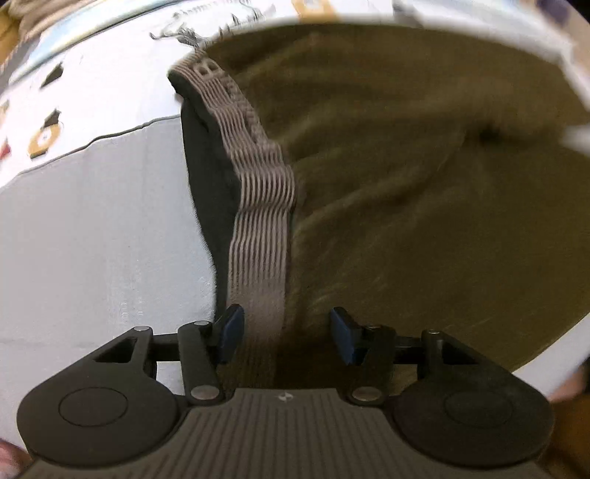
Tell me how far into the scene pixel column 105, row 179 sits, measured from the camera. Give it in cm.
21.4 cm
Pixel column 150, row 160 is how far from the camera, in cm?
21.9 cm
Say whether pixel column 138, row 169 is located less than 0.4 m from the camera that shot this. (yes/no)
yes
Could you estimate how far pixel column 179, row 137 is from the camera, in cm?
22.5 cm
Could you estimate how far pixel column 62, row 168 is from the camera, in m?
0.219 m
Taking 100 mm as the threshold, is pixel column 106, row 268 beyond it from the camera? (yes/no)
yes
